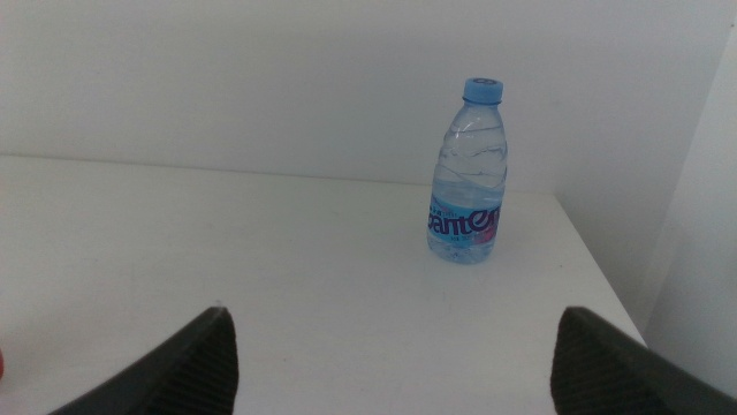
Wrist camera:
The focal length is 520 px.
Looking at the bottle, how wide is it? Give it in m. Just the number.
0.061

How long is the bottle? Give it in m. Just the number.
0.167

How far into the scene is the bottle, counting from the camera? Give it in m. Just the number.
0.448

